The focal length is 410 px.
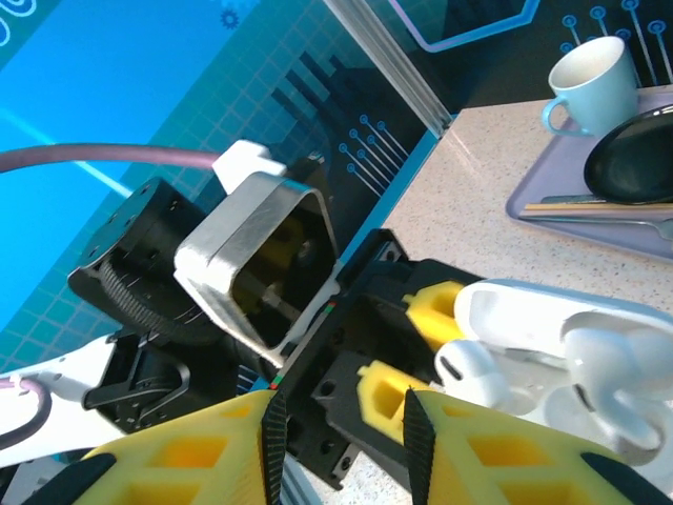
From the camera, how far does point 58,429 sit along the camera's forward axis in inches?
10.28

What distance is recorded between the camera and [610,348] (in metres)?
0.102

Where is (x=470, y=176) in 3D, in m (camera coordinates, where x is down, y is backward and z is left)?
(-0.138, -0.704, -0.227)

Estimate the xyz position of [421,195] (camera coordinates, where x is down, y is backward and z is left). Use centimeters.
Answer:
(-11.5, -77.1, -15.6)

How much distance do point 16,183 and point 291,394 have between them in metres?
0.632

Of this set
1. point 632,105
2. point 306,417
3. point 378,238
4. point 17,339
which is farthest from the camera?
point 17,339

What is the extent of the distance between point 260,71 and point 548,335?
2.347 ft

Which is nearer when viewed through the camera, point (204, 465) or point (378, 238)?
point (204, 465)

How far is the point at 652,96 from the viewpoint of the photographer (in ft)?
1.741

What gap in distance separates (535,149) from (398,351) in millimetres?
560

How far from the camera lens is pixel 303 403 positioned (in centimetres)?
16.3

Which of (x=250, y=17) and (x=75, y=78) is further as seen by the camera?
(x=250, y=17)

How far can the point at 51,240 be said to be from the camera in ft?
2.020

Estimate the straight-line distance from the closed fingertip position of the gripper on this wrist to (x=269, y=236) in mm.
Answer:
60

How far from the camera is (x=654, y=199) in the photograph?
1.437ft

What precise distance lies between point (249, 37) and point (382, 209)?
1.311 ft

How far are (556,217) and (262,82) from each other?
0.522 m

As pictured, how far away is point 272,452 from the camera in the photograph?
0.081 metres

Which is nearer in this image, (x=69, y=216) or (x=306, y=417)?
(x=306, y=417)

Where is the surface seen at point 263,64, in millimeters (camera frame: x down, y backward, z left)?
(-334, -712, 130)

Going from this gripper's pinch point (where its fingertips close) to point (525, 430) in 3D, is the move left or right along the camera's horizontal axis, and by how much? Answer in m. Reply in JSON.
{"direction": "right", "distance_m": 0.030}

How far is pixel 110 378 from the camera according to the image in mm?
253

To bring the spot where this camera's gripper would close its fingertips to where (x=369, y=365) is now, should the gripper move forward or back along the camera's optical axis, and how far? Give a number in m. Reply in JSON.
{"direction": "forward", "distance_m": 0.059}

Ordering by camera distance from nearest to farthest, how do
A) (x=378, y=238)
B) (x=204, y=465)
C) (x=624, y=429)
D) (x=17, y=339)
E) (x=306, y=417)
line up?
(x=204, y=465), (x=624, y=429), (x=306, y=417), (x=378, y=238), (x=17, y=339)

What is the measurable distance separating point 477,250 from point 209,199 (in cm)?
45.1

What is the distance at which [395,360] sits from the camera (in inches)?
7.48

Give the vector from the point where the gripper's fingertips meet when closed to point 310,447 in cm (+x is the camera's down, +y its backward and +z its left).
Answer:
(4.3, -7.3, 1.2)
